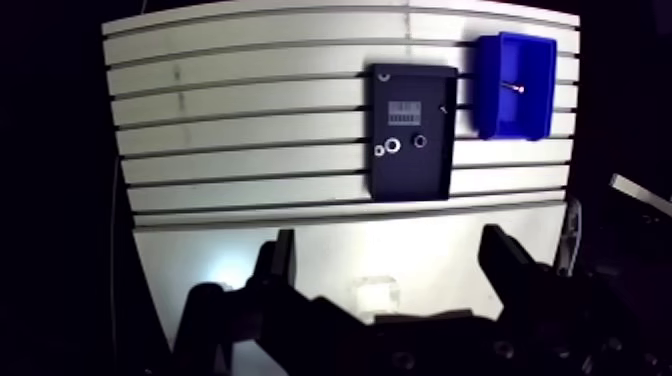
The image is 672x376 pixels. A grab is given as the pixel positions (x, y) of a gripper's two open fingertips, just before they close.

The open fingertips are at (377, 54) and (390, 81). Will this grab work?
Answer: Yes

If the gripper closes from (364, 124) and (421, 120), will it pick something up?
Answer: Yes

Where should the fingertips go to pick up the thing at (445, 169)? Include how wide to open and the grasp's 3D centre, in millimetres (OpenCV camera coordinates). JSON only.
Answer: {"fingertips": [[363, 133], [410, 133]], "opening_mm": 73, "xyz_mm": [100, -89, 571]}

